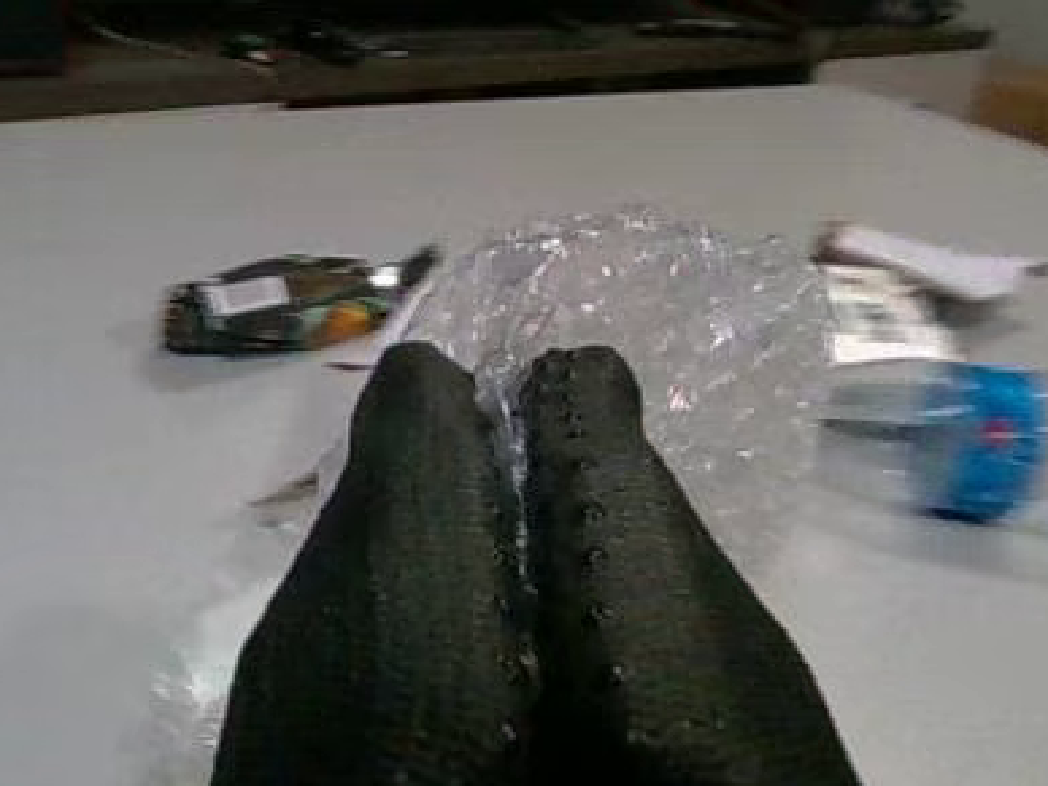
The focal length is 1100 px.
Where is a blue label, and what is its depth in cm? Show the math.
Position in the image: (981, 455)
Endpoints: (968, 520), (993, 368)
Size in the image = √((993 − 968)² + (520 − 368)²) = 154 px
True size ≈ 4.9 cm
Depth = focal length × true size / size in the image = 1100 × 4.9 / 154 = 35.0 cm
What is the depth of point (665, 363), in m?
0.125
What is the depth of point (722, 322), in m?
0.130
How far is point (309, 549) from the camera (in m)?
0.071
